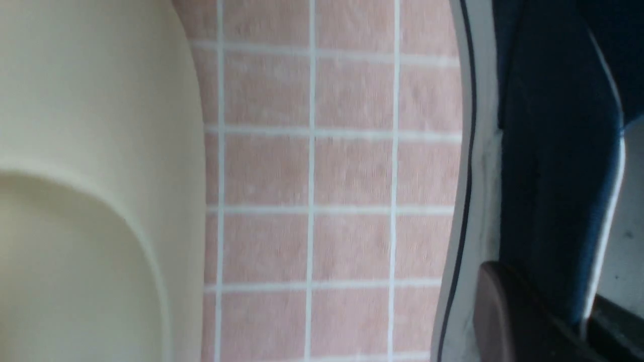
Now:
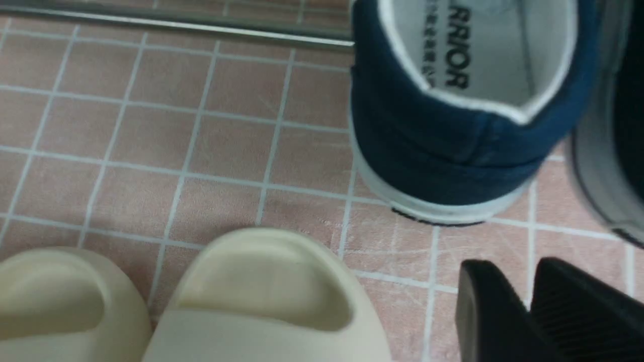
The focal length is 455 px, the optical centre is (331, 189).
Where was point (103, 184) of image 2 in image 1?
out of view
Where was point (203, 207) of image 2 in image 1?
out of view
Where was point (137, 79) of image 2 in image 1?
out of view
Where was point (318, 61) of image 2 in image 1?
out of view
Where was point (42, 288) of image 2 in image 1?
out of view
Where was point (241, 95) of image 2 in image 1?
out of view
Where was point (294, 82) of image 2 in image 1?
out of view
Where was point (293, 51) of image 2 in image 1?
out of view
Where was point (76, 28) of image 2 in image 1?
out of view
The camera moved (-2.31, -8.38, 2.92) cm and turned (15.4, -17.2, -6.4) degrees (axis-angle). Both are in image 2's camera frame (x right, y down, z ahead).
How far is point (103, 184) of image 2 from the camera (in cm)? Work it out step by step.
Match in image 1: out of view, so can't triangulate
Estimated depth ≈ 26.6 cm
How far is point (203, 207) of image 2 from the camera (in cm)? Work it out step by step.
Match in image 1: out of view, so can't triangulate
Estimated depth ≈ 25.6 cm
